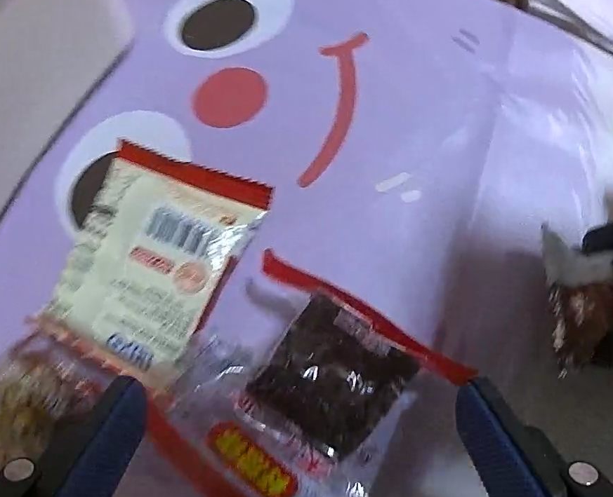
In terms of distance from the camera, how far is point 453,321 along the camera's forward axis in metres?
0.14

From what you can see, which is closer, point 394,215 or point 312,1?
point 394,215

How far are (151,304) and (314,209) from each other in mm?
68

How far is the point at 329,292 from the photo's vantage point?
0.12 m

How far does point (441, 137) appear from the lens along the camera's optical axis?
0.542 feet

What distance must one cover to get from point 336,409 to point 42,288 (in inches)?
5.19

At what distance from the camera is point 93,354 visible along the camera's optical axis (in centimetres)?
13.5

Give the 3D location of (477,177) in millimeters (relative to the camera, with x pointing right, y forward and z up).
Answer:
(67, 159, 28)

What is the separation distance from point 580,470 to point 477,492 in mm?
73

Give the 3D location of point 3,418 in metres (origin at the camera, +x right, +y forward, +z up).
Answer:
(-0.106, 0.116, -0.059)

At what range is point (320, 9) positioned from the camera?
7.51 inches

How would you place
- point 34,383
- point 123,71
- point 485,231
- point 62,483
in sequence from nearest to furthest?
1. point 62,483
2. point 34,383
3. point 485,231
4. point 123,71

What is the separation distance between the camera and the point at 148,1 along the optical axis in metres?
0.20

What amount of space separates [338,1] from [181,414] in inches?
7.74

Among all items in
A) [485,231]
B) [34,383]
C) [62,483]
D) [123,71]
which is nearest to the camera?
[62,483]

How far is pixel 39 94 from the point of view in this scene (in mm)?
156

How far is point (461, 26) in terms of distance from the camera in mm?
183

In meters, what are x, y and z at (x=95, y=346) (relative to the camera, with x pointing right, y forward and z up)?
(-0.074, 0.136, -0.034)

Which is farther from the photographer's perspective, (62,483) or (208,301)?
(208,301)

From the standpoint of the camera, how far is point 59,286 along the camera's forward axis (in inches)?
5.55

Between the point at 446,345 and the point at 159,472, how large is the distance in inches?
4.46

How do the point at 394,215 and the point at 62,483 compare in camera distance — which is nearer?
the point at 62,483

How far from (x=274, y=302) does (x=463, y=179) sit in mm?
86
